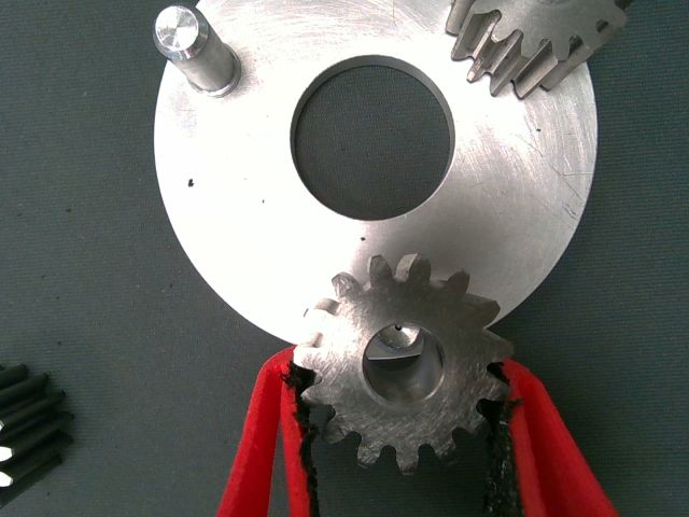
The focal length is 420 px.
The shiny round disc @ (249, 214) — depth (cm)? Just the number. 13.0
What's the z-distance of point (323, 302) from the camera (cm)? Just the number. 8.3
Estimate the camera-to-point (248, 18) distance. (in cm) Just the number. 12.6
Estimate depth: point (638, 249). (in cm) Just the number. 13.4
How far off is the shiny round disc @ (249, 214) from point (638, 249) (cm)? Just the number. 12.5
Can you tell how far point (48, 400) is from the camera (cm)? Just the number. 13.5
